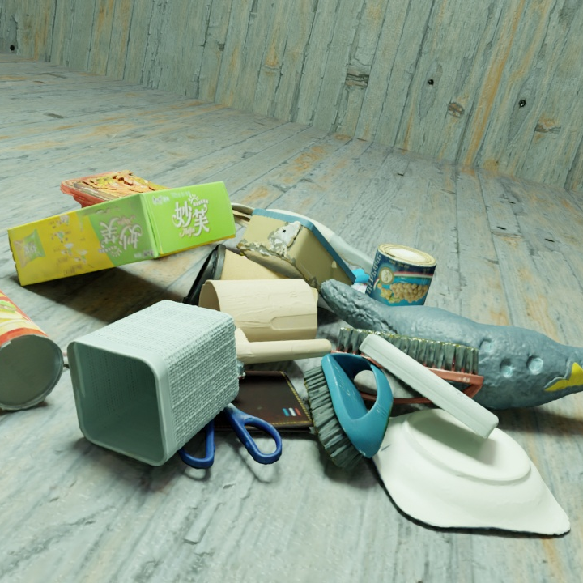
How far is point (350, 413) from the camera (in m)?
0.632
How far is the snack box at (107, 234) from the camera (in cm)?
84.9
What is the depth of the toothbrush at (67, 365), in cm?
67.8
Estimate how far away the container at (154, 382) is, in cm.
59.4
